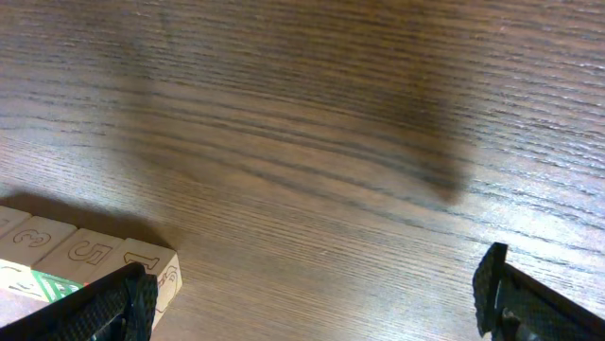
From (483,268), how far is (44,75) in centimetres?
17.2

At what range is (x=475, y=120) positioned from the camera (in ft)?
0.31

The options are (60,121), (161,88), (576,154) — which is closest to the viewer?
(576,154)

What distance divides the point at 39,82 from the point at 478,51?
0.16 metres

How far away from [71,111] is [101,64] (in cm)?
3.1

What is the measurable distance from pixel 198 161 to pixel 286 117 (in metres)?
0.04

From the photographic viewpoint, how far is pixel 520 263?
0.12m

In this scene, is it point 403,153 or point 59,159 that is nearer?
point 403,153

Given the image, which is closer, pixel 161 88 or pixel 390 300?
pixel 161 88

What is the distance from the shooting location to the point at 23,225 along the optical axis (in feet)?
0.55

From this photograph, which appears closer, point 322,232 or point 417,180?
point 417,180

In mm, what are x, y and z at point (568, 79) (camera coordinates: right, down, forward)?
(73, -24, 82)

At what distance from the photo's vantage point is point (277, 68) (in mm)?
99

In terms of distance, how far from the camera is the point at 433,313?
0.468ft

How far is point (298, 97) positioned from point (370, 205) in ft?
0.16

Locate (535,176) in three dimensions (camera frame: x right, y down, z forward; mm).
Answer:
(76, 2, 98)

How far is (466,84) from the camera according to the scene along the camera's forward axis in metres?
0.09

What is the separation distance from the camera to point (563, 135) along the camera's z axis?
90mm

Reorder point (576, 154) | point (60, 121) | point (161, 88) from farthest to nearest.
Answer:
point (60, 121), point (161, 88), point (576, 154)

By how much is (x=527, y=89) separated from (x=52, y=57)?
6.42 inches

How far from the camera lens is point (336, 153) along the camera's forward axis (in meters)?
0.11

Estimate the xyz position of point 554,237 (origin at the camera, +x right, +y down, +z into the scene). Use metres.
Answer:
(0.090, 0.024, 0.108)

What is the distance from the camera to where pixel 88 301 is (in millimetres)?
66
